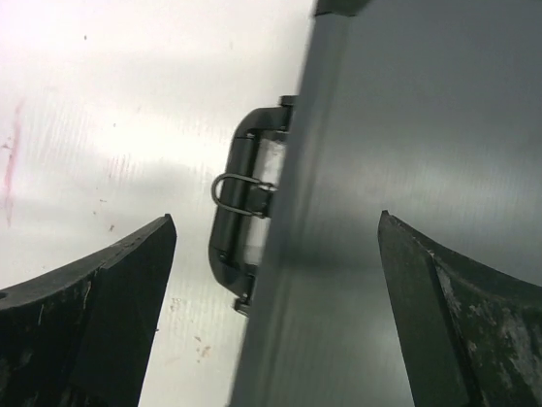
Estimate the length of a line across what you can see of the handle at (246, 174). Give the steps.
Real size ≈ 13.6 cm
Endpoints: (222, 285), (261, 108)
Size in pixels = √((261 - 222)² + (285 - 108)²) = 181 px
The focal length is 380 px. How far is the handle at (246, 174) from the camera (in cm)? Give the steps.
Distance = focal length · real size / size in pixels = 380 · 13.6 / 181 = 28.6 cm
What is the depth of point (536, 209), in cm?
19.8
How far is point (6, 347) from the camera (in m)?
0.062
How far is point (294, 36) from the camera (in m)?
0.315
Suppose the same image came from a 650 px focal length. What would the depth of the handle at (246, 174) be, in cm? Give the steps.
Distance = focal length · real size / size in pixels = 650 · 13.6 / 181 = 48.8 cm
